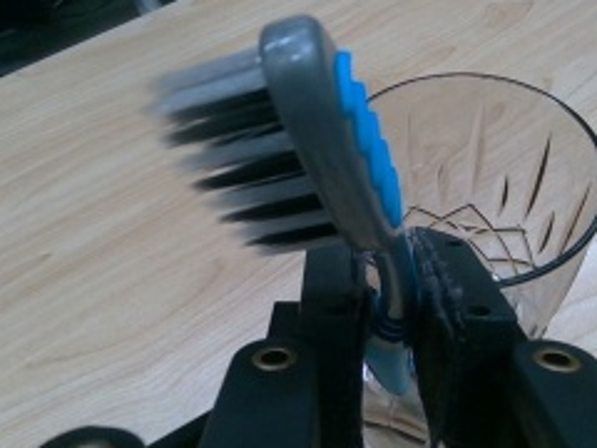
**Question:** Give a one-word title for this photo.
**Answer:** Toothbrush

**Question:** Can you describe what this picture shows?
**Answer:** A black gripper holds a grey and blue toothbrush in front of a clear patterned glass on a light wood-grain surface.

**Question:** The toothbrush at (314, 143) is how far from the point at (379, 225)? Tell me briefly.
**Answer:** As the crow flies, the point at (379, 225) to the toothbrush at (314, 143) is 1.6 centimeters.

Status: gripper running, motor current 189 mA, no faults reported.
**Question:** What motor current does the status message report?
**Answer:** The status message reports a motor current of 189 mA.

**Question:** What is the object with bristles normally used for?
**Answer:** It is normally used for cleaning teeth.

